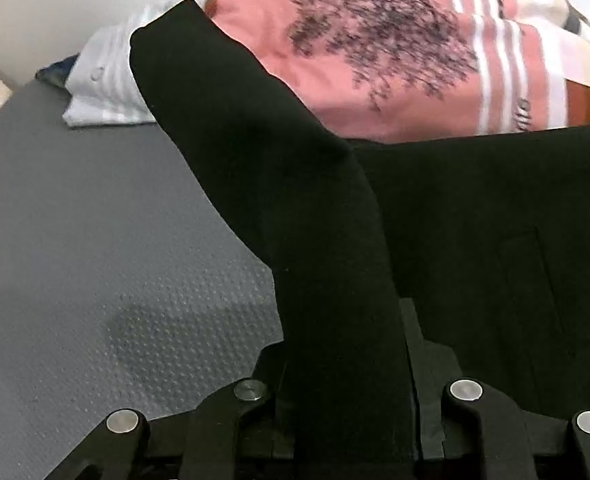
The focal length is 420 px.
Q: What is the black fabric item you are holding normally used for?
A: It looks like a garment, which is normally worn on the body.
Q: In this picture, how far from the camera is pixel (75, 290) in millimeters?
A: 245
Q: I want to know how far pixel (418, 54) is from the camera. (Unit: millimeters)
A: 333
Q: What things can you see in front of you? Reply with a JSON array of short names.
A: ["black garment", "grey textured surface", "pink patterned fabric", "white patterned fabric", "black gripper fingers"]
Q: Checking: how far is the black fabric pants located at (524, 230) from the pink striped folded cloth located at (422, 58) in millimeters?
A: 247
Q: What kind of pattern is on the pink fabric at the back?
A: It has a dark, branching plant-like print along with white stripes.
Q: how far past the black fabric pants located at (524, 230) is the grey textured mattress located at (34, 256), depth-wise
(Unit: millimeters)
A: 114
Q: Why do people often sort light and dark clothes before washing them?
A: To stop colours from running
